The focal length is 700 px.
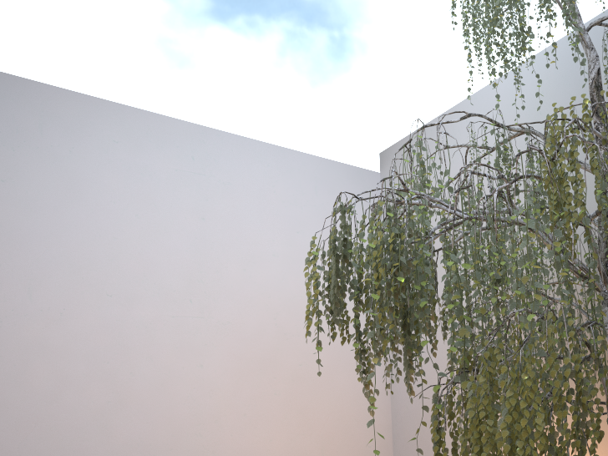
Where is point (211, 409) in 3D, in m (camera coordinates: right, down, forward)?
(-0.50, 1.02, 4.26)

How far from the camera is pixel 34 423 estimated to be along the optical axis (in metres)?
3.86

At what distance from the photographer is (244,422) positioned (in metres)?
4.32

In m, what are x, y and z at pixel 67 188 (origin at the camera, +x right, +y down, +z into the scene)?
(-1.17, -0.18, 4.31)

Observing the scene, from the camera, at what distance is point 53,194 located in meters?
4.27

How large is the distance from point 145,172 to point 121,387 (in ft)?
4.00

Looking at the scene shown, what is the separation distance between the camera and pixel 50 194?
4266 mm

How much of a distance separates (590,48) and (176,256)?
2586 millimetres

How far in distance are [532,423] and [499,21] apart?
1.52m

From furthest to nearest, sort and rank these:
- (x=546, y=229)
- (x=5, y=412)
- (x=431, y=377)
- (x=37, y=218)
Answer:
(x=431, y=377), (x=37, y=218), (x=5, y=412), (x=546, y=229)

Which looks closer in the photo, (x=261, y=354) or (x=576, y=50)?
(x=576, y=50)

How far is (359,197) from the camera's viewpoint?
273cm

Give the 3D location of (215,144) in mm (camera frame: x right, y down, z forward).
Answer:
(-515, -500, 4818)

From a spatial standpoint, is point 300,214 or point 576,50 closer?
point 576,50

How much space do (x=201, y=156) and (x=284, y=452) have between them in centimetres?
185

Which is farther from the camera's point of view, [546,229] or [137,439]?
[137,439]

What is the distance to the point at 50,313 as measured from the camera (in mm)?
4065

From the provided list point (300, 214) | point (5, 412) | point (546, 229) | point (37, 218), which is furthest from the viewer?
point (300, 214)

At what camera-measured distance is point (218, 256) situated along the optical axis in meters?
4.58

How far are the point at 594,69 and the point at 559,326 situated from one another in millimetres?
1647

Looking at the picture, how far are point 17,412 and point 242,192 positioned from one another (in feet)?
5.61

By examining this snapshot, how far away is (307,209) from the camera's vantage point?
499cm

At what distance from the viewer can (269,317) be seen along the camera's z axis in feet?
15.1
